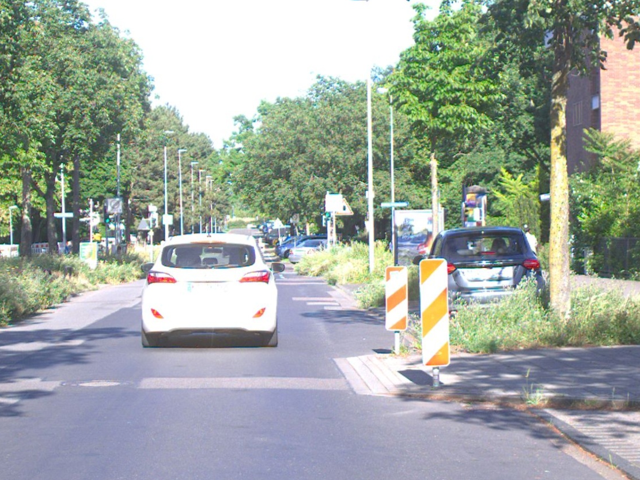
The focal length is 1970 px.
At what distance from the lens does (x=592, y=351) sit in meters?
22.6

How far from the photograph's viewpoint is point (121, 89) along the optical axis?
64825 millimetres

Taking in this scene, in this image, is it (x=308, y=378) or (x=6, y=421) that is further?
(x=308, y=378)

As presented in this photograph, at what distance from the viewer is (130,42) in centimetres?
6623

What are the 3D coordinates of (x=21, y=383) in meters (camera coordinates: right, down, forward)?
(-3.00, 1.43, 19.81)

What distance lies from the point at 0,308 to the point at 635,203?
2156 cm

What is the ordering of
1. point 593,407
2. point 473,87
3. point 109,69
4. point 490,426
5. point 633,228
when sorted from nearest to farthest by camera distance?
1. point 490,426
2. point 593,407
3. point 473,87
4. point 633,228
5. point 109,69

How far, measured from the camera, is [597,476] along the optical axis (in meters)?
12.7

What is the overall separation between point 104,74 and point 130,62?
9.67m

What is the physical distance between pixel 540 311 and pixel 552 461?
1255 cm

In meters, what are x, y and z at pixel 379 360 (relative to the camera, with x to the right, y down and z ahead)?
(0.70, 1.39, 22.96)

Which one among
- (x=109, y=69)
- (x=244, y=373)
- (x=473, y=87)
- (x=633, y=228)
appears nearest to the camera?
(x=244, y=373)

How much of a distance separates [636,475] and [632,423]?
2982mm

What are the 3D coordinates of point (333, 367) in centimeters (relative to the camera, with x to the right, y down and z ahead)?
(15, 138, 2165)

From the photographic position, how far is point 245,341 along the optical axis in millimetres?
26547

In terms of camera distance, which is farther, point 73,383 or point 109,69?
point 109,69

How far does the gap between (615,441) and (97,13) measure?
179 feet

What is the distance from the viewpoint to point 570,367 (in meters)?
20.1

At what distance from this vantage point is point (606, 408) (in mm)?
16897

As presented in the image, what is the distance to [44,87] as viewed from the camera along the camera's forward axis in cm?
4172

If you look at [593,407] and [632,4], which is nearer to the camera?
[593,407]

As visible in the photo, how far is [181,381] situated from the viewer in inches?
768

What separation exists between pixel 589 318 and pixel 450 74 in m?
17.3
